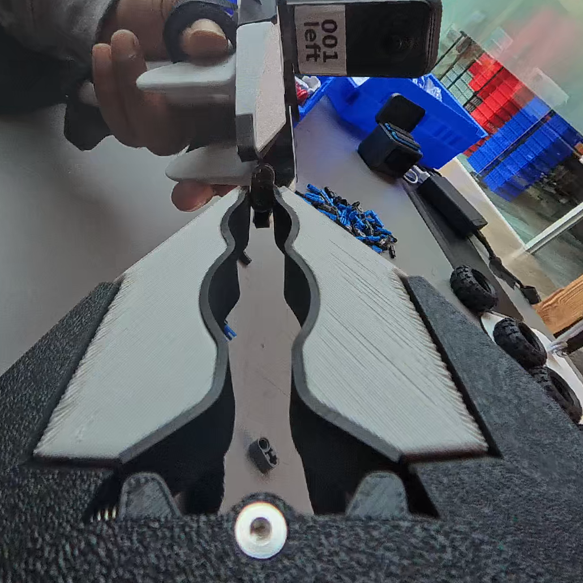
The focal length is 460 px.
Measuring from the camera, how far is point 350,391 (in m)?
0.076

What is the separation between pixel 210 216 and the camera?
4.49 inches

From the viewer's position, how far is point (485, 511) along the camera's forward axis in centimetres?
6.3

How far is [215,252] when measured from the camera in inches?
4.04

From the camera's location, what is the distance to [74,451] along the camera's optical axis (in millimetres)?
65

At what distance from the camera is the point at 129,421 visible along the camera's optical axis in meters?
0.069

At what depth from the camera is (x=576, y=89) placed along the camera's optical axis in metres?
4.078

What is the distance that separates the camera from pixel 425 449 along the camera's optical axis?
69 mm

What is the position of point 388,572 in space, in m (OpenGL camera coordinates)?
(0.010, -0.029, -0.053)

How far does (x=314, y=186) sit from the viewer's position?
1.527 feet

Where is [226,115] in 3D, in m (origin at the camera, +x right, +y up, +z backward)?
(-0.033, 0.089, -0.214)
